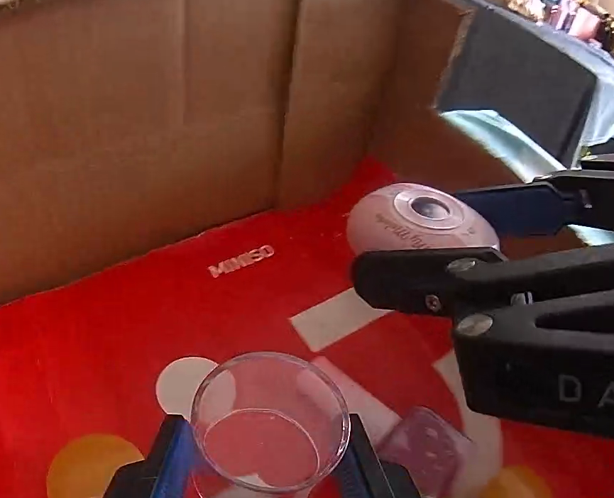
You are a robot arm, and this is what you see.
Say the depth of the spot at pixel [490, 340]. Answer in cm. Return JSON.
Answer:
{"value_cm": 7.0}
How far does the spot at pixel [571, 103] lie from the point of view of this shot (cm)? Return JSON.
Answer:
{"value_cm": 82.1}
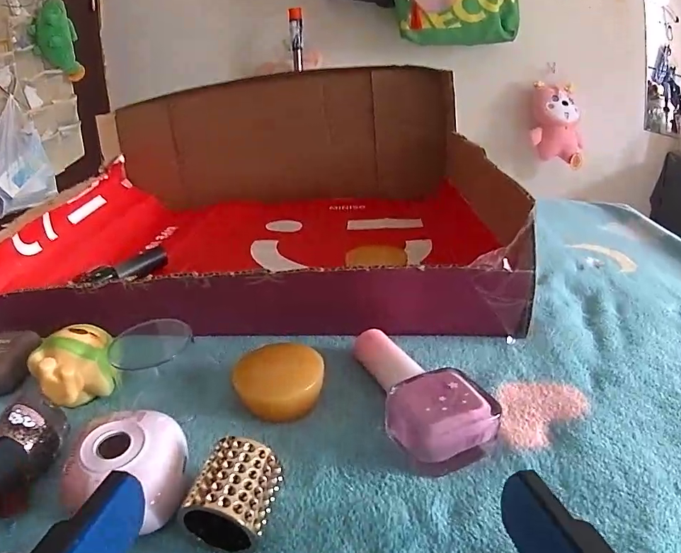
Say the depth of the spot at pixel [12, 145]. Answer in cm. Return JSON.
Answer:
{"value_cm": 81.6}
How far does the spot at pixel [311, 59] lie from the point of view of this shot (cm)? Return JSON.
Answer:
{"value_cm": 113.0}
